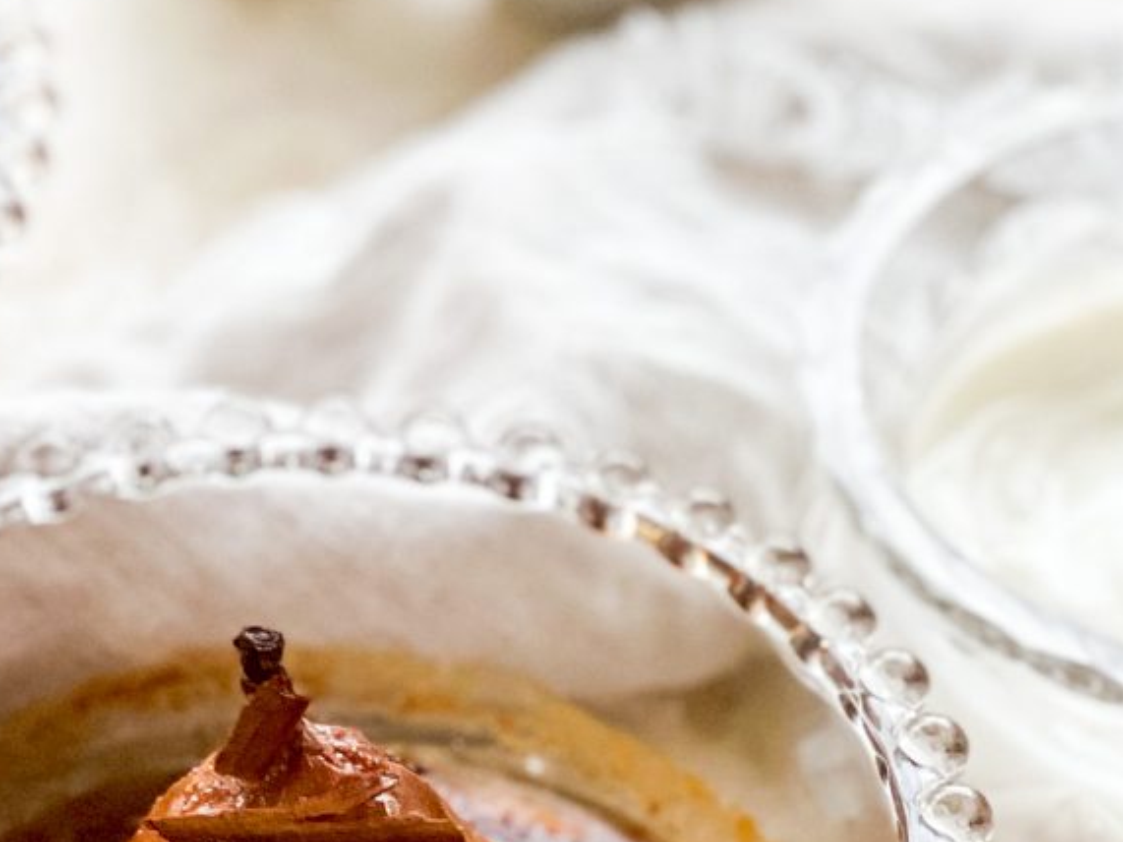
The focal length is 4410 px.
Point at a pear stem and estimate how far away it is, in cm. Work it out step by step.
Location: (264, 711)
Opposite edges: (256, 780), (268, 628)
Size in the image = √((268 − 256)² + (780 − 628)²) = 152 px
True size ≈ 1.5 cm
Distance from the camera = focal length × true size / size in the image = 4410 × 1.5 / 152 = 43.5 cm
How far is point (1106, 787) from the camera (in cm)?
51.9
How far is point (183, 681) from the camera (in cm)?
51.6
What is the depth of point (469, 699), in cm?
52.1
